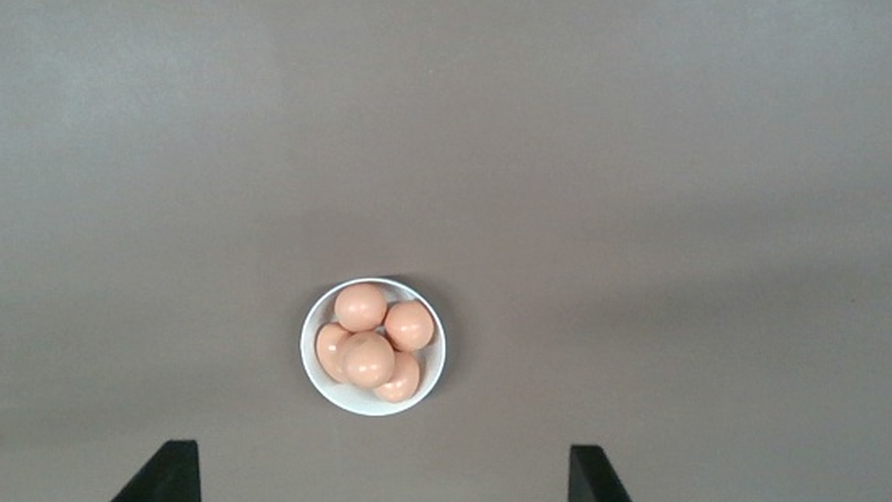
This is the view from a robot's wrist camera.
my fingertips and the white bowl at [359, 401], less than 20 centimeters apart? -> No
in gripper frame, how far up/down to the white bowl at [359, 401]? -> Down by 12.7 centimeters
